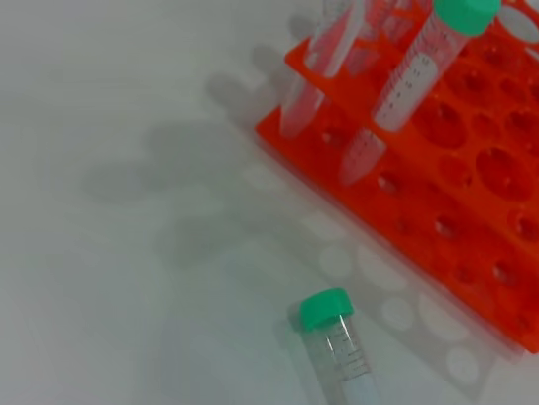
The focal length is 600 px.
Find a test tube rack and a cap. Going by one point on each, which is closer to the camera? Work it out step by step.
Test tube rack: at (500, 191), depth ≈ 27.1 cm
Cap: at (320, 310), depth ≈ 23.7 cm
Depths: 23.7 < 27.1
Closer: cap
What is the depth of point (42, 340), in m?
0.210
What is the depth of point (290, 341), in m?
0.243
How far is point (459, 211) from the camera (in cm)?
29.9
